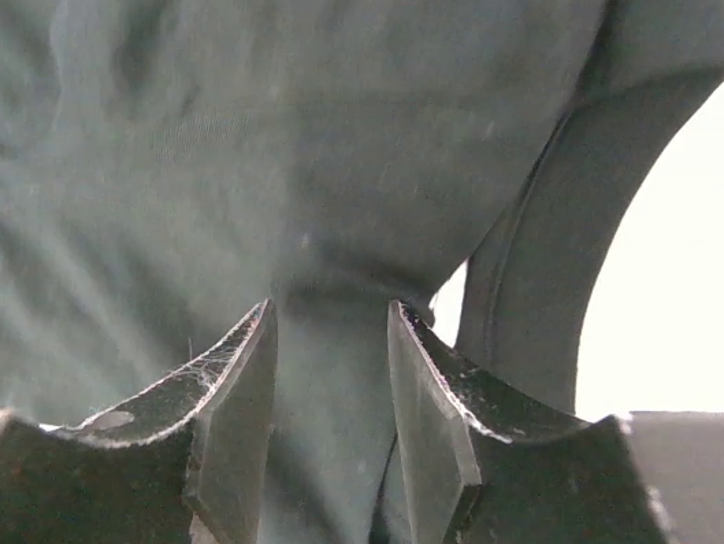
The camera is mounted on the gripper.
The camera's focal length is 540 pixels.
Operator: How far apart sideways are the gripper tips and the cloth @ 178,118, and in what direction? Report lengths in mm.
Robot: left: 46
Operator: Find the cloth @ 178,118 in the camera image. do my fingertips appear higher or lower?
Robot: lower
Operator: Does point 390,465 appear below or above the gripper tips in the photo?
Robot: below
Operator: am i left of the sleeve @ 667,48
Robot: yes
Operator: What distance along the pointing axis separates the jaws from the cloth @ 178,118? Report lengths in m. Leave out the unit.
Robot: 0.053
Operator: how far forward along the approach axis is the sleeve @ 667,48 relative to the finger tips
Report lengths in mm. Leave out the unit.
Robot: 33
